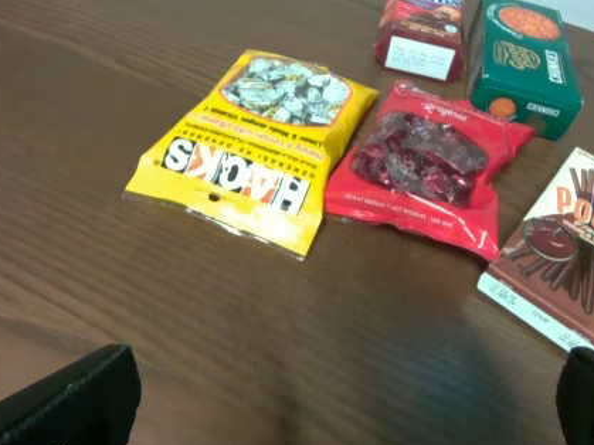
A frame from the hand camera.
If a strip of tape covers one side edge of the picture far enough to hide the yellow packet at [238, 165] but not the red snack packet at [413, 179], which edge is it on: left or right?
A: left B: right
A: left
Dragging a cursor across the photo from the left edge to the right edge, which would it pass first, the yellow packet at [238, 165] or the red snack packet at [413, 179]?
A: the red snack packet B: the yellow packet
B: the yellow packet
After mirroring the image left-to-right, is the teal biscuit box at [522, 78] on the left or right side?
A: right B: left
B: left
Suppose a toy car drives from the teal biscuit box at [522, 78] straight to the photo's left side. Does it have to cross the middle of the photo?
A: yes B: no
A: yes
